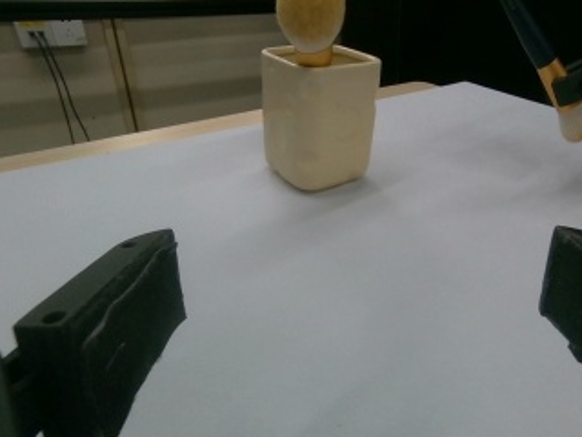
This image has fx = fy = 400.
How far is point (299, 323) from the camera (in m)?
0.23
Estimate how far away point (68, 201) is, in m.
0.32
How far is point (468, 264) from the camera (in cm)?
27.9
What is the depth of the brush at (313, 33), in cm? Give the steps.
True size ≈ 3.5 cm
Edge pixels: (284, 33), (337, 33)
Size in the image = 337 − 284 = 53 px
Distance = focal length × true size / size in the image = 400 × 3.5 / 53 = 26.4 cm
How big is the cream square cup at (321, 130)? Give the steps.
True size ≈ 10.1 cm
Edge pixels: (321, 68), (321, 188)
Size in the image = 188 − 68 = 120 px
